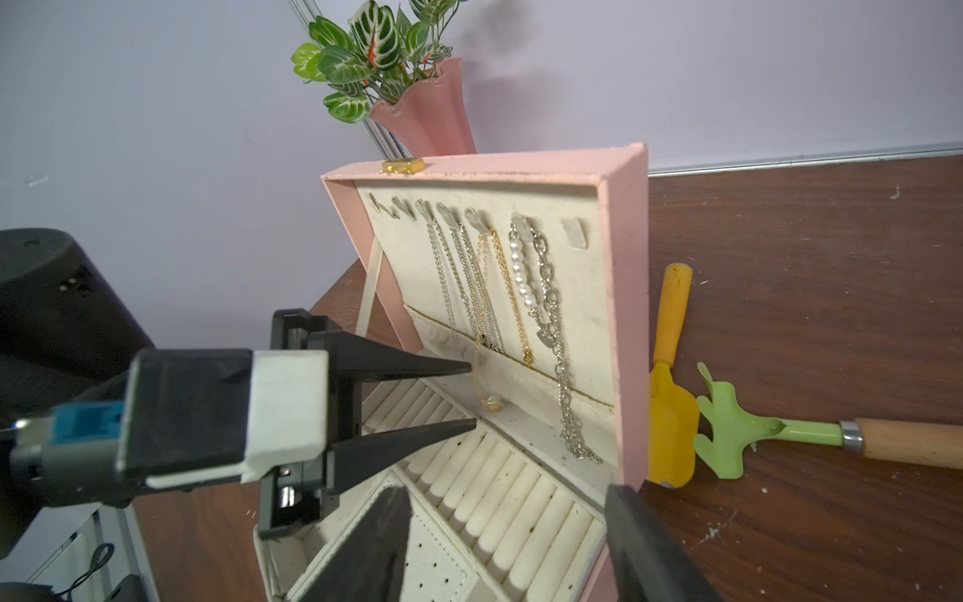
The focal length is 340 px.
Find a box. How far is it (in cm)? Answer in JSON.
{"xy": [506, 538], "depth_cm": 20.5}
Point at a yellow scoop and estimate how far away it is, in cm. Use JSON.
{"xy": [673, 410], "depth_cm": 27.3}
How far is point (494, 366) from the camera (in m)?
0.248
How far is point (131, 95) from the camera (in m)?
0.482
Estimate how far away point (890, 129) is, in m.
0.363
